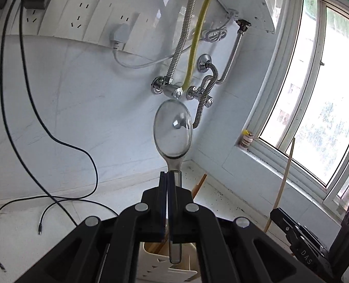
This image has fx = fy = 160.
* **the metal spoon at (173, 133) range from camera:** 4.8 in
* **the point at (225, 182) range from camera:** 26.6 in
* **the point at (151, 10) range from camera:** 9.6 in
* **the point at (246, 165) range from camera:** 24.0 in
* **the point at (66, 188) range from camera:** 13.6 in
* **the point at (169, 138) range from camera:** 4.8 in
